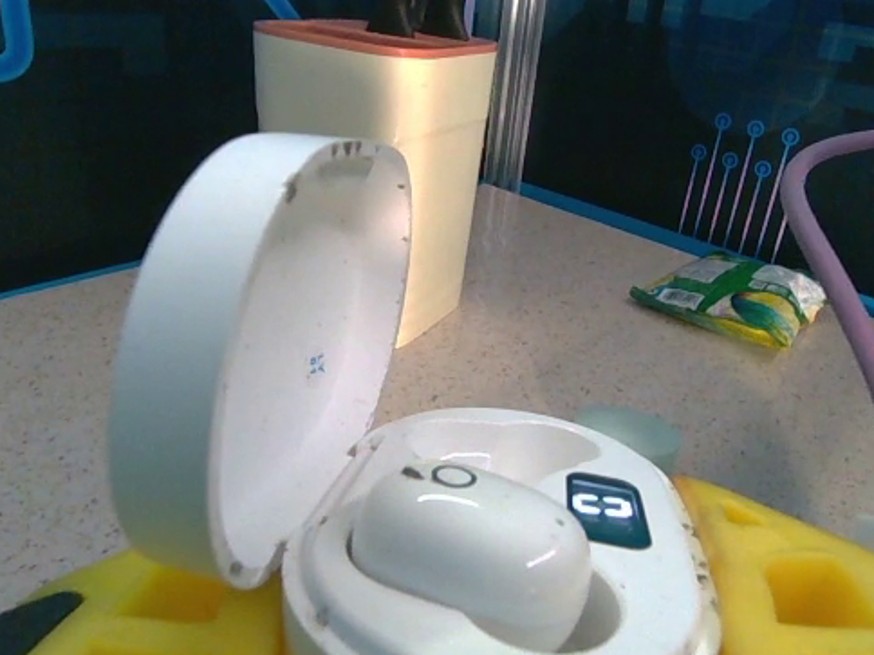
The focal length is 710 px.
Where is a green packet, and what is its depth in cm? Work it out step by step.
Location: (748, 298)
Edges: (668, 276), (812, 318)
Size in the image = √((812 - 668)² + (318 - 276)²) = 150 px
Physical size ≈ 12.1 cm
Distance from the camera = focal length × physical size / size in the image = 710 × 12.1 / 150 = 57.3 cm
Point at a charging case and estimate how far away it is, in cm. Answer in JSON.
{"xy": [246, 450], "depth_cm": 6.6}
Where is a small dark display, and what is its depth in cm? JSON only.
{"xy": [607, 504], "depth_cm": 7.4}
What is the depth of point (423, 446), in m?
0.087
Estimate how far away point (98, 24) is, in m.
0.517
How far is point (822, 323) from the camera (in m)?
0.607
